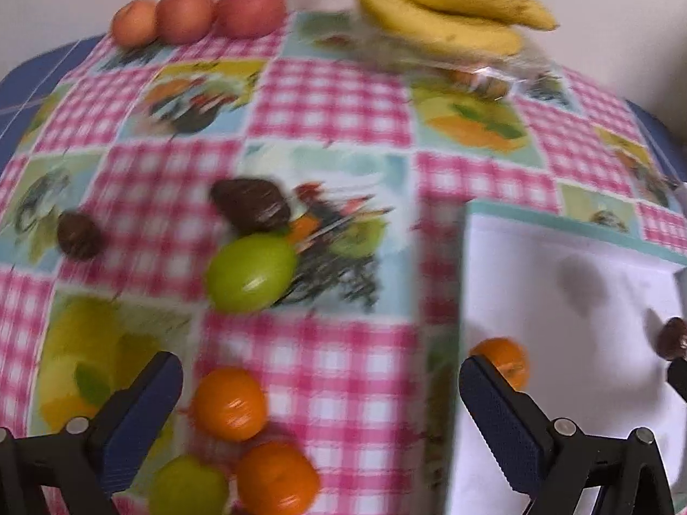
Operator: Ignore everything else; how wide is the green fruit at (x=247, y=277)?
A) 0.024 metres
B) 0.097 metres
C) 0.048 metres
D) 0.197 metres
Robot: C
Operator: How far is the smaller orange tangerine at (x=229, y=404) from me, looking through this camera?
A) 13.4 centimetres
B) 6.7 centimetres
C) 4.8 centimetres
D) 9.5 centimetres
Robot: A
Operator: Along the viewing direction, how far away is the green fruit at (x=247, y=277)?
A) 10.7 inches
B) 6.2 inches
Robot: B
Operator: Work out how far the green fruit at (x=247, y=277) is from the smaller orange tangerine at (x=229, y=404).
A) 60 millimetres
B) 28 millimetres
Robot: A
